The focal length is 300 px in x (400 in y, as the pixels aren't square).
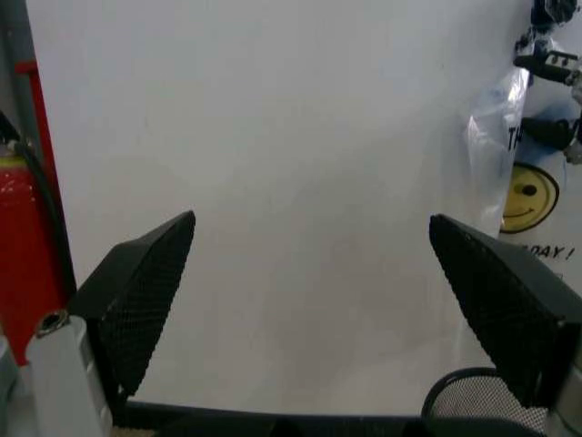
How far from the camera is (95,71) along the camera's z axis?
489 mm

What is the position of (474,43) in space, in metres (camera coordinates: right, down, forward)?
(0.280, -0.198, 0.437)

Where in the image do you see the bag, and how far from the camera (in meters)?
(523,172), 0.460 meters

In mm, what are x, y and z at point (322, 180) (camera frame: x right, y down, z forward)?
(59, -50, 497)

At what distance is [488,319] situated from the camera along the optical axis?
3.64 inches

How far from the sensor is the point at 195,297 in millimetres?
563

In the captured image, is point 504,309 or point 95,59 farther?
point 95,59

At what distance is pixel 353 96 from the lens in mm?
466

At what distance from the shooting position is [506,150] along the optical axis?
1.334 feet

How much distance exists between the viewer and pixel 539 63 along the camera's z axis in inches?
16.32

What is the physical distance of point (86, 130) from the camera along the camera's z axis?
0.51 m

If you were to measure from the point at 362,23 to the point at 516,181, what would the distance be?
0.31 meters

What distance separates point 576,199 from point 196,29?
0.61 m

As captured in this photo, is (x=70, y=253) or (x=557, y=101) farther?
(x=70, y=253)

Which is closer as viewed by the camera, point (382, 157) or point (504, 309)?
point (504, 309)

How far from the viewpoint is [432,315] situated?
534 millimetres

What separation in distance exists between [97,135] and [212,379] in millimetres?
406

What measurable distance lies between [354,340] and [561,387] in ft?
1.66
